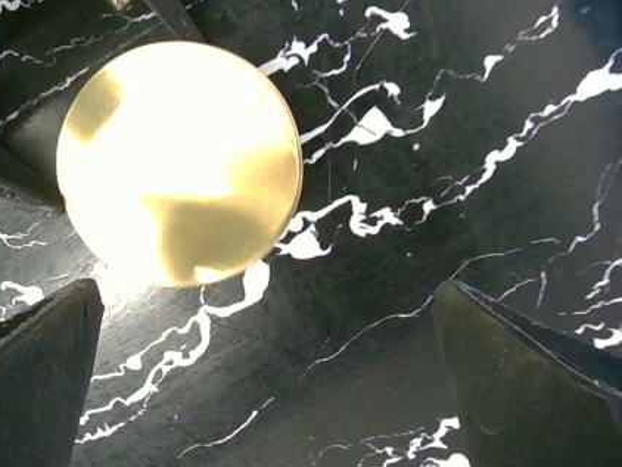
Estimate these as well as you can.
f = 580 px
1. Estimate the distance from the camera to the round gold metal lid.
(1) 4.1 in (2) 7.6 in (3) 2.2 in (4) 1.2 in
2
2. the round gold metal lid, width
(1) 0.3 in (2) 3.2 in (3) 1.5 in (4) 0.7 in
2
